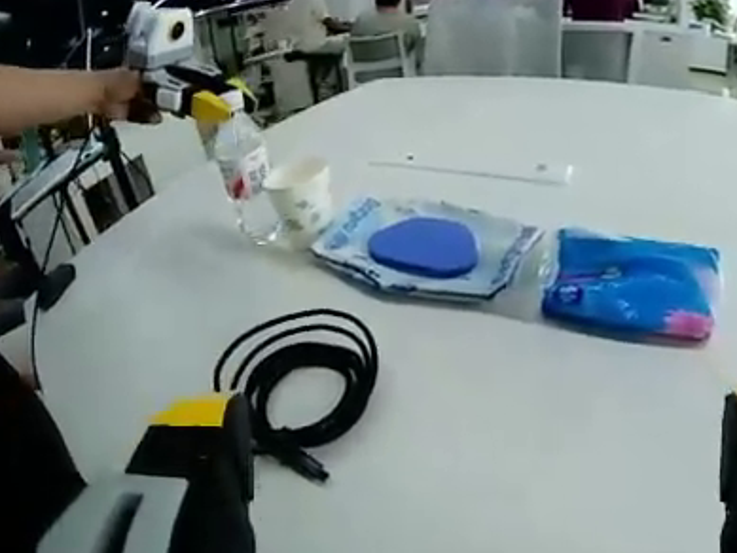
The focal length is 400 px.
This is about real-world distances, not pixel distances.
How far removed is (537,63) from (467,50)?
0.237 metres

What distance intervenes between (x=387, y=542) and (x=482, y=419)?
0.102m

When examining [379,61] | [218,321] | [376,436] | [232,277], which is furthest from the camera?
[379,61]

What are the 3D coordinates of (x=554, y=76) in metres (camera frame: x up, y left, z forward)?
(0.588, -0.525, 0.973)

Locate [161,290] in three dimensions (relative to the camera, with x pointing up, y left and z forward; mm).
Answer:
(-26, 264, 458)

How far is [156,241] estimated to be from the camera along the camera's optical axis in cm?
57.7

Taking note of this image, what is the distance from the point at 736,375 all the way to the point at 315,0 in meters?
3.905

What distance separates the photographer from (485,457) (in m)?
0.219

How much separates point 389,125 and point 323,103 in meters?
0.404

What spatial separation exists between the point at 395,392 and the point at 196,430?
0.198 m

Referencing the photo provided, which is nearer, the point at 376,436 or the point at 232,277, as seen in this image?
the point at 376,436

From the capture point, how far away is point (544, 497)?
187mm

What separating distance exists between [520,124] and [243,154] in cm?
49.3

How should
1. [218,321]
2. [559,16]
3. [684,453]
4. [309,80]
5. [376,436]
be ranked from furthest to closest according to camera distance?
[309,80] > [559,16] > [218,321] > [376,436] > [684,453]

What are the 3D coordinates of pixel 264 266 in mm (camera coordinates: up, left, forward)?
(9, 120, 447)

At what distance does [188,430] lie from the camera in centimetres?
9.4

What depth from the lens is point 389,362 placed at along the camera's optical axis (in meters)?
0.299

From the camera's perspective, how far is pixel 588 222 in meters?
0.372

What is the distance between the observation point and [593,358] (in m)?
0.248

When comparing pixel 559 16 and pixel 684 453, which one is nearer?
pixel 684 453

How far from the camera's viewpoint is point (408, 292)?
0.347m

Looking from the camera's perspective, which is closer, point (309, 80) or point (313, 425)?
point (313, 425)

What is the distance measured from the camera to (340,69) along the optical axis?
3438mm
